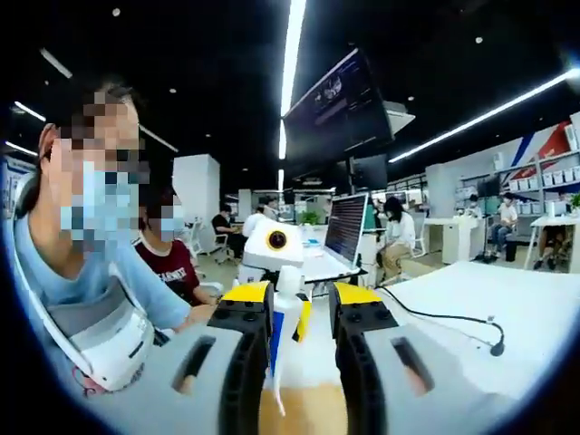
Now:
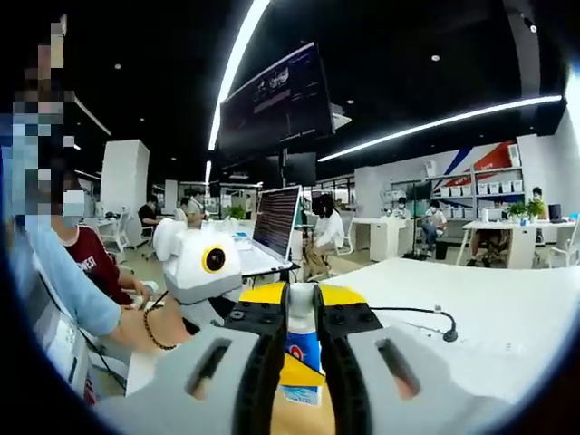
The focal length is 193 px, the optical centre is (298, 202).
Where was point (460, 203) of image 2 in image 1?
[528, 197]
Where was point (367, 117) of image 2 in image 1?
[429, 112]
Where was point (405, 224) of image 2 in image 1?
[477, 223]
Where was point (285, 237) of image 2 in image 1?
[353, 244]
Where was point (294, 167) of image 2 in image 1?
[364, 171]
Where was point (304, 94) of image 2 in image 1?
[360, 102]
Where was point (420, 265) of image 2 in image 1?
[481, 268]
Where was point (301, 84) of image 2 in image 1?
[354, 93]
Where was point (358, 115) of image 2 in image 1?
[420, 111]
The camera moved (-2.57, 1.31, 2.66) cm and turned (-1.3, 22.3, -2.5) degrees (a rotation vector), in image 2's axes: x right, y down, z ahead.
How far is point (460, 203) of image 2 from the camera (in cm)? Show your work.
In image 1: (528, 197)
Lens distortion: too large to triangulate
Depth ~ 355.7 cm
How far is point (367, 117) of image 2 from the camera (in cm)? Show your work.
In image 1: (429, 112)
Lens distortion: too large to triangulate
Depth ~ 345.2 cm
